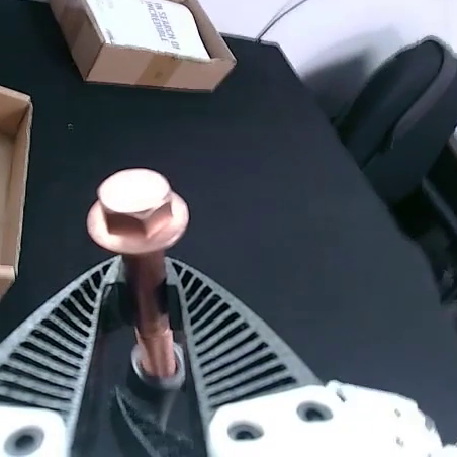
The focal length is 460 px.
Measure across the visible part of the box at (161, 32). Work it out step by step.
Real span: about 18.5 cm
Edges: (60, 24), (221, 37)
Apparent span = sqrt((221 - 60)^2 + (37 - 24)^2) = 162 px
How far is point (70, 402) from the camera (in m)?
0.082
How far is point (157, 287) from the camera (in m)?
0.120
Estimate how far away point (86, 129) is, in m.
0.427
